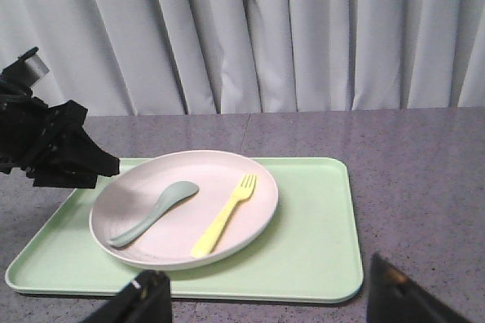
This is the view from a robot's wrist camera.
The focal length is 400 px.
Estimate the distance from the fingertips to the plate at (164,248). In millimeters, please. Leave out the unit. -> 361
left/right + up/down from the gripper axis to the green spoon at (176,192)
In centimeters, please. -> 11 left and 12 down
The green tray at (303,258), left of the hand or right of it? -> right
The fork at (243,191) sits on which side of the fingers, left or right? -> left
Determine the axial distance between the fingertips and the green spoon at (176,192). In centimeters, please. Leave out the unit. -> 39
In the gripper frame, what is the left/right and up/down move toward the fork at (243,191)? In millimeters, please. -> 26 left and 121 down
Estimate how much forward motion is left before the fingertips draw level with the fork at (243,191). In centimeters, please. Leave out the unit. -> 40
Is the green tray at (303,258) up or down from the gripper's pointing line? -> down
